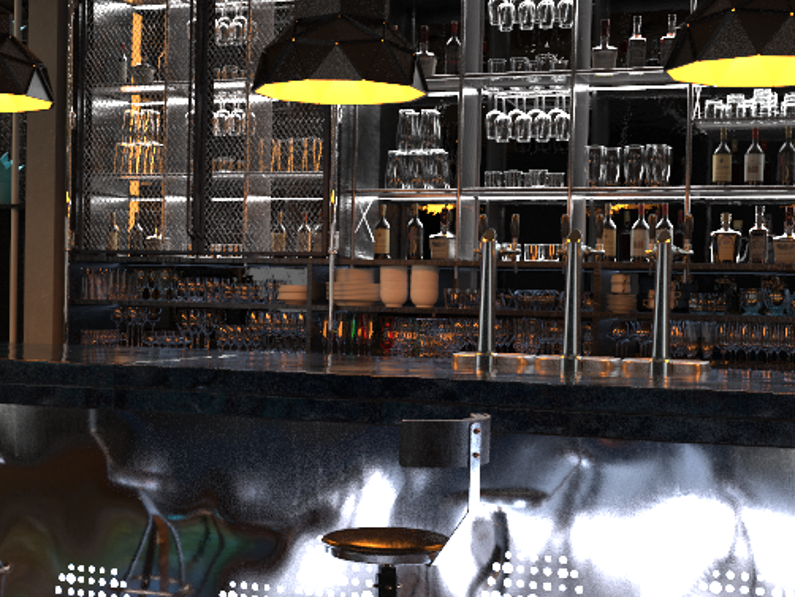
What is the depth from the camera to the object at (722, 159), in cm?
676.6
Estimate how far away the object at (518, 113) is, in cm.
703.1
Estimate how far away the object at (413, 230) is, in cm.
730.9
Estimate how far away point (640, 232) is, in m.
6.90
